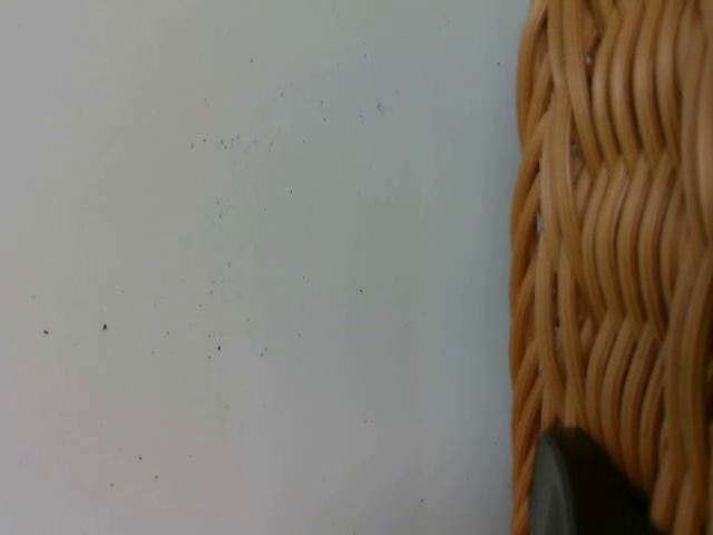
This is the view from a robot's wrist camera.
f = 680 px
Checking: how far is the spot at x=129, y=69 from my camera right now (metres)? 0.185 m
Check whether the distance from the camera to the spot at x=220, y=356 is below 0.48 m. yes
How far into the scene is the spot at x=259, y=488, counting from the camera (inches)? 8.3 in
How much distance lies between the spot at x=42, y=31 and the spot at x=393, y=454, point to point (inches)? 6.5 in
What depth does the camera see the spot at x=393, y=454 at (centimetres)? 23.7 cm
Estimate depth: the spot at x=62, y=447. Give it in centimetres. 17.9 cm
